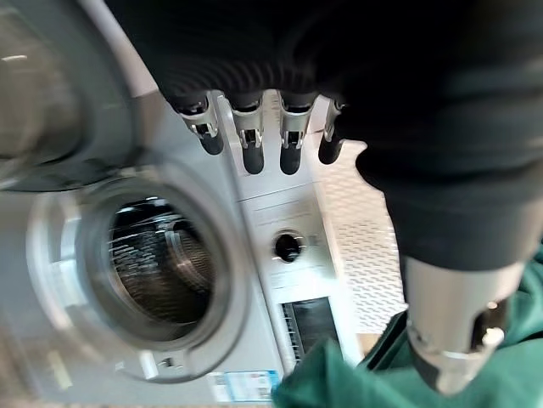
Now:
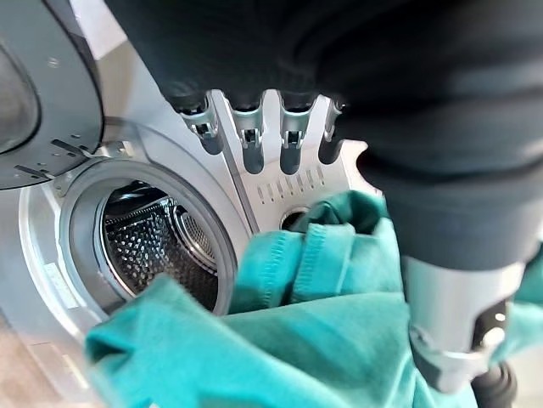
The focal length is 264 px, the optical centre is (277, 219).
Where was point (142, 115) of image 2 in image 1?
[166, 145]
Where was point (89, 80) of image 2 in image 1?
[138, 120]
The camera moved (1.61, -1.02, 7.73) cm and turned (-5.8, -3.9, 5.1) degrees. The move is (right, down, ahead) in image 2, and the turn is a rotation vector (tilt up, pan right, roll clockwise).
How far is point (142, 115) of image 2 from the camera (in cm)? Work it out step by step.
In image 1: (166, 145)
Lens distortion: small
Without the rotation = (166, 145) rotated by (5.8, 3.9, -5.1) degrees = (176, 127)
Parallax in x = 176 - 142 = 34 px
Pixels from centre = 176 - 277 = -101 px
Depth = (focal length * move right - pixels from centre * move ahead) / parallax = (264 * 1.61 - (-101) * 7.73) / 34 = (425.04 - (-780.73)) / 34 = 1205.77 / 34 = 35.5 cm
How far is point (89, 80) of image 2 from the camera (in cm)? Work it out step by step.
In image 1: (138, 120)
Lens distortion: small
Without the rotation = (138, 120) rotated by (5.8, 3.9, -5.1) degrees = (146, 105)
Parallax in x = 146 - 89 = 57 px
Pixels from centre = 146 - 277 = -131 px
Depth = (focal length * move right - pixels from centre * move ahead) / parallax = (264 * 1.61 - (-131) * 7.73) / 57 = (425.04 - (-1012.63)) / 57 = 1437.67 / 57 = 25.2 cm
